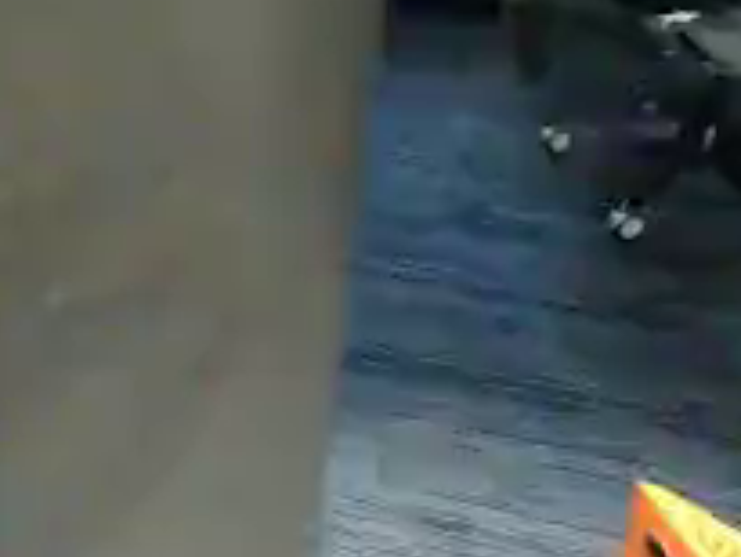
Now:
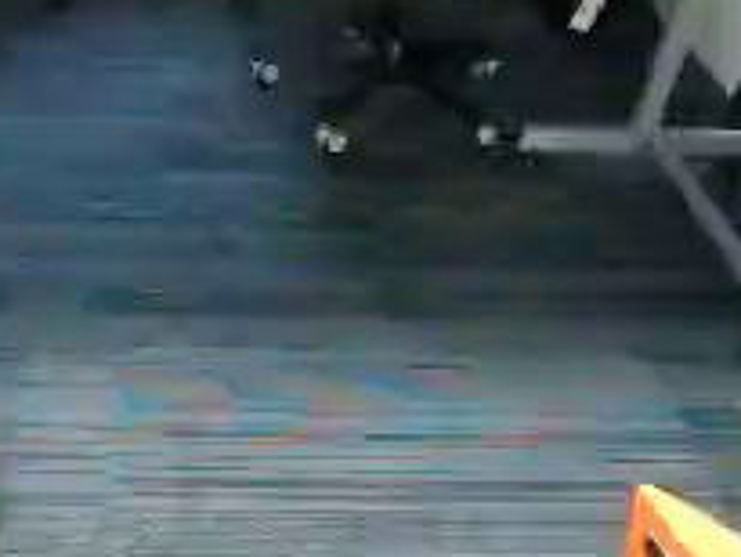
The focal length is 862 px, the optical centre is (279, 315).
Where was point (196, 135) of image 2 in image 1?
[477, 198]
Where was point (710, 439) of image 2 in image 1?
out of view
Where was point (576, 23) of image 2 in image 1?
out of view
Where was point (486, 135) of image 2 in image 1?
out of view
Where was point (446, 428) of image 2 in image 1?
out of view
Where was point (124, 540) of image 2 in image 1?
out of view
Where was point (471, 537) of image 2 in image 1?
out of view
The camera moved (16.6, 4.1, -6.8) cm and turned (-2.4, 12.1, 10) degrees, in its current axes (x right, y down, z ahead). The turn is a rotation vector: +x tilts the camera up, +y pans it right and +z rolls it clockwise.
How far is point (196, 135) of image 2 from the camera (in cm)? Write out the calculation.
Same point in image 1: (477, 198)
Lens distortion: small
With the camera's turn undone = (477, 198) rotated by (2.4, -12.1, -10) degrees = (267, 148)
Shift in x = 267 − 196 = 71 px
Pixels from centre = 267 − 279 = -12 px
Depth = (focal length × move right − pixels from centre × move ahead) ÷ shift = (862 × 16.6 − (-12) × (-6.8)) ÷ 71 = (14309.2 − 81.6) ÷ 71 = 14227.6 ÷ 71 = 200.4 cm
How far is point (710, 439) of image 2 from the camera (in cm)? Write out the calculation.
Same point in image 1: out of view, so can't triangulate
Depth by eye ≈ 136.3 cm
